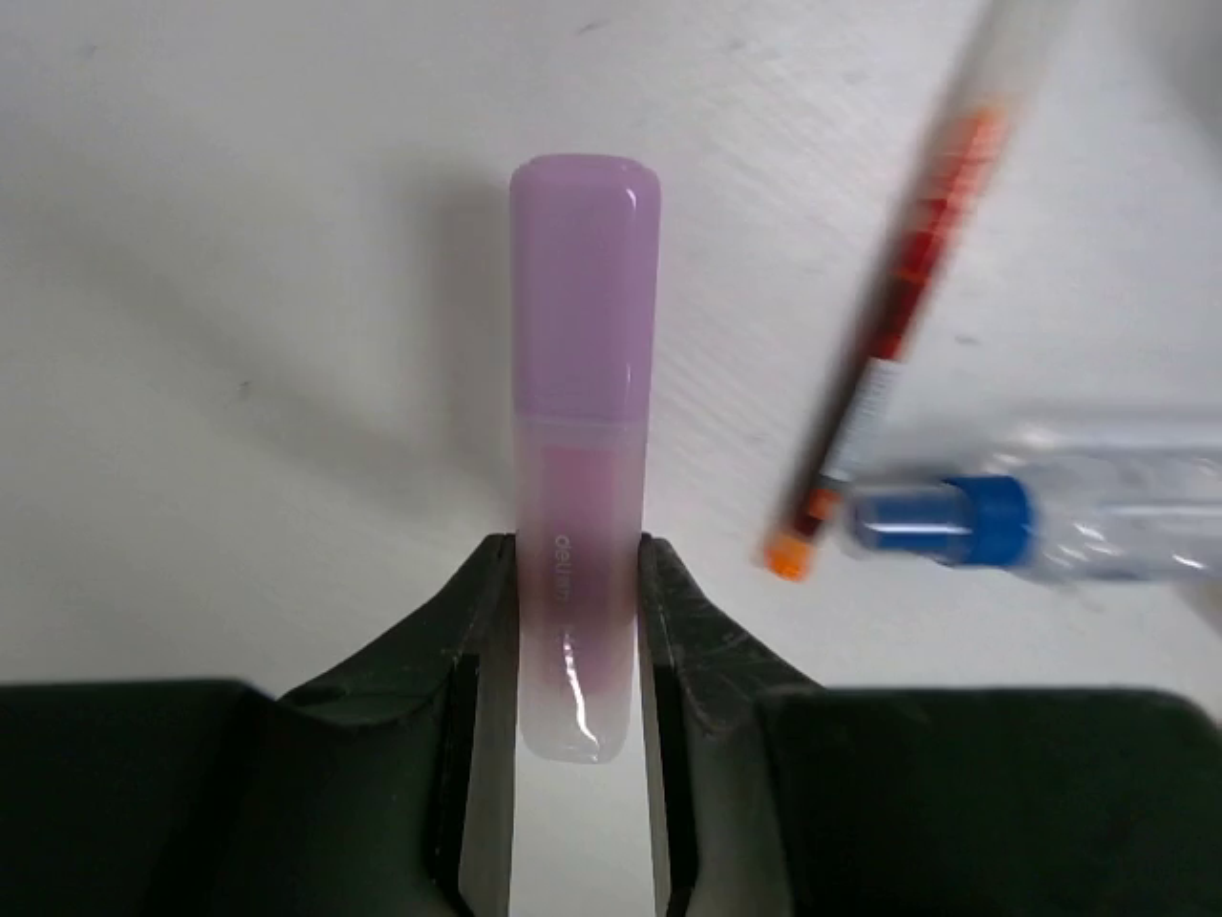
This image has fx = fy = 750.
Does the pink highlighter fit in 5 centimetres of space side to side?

yes

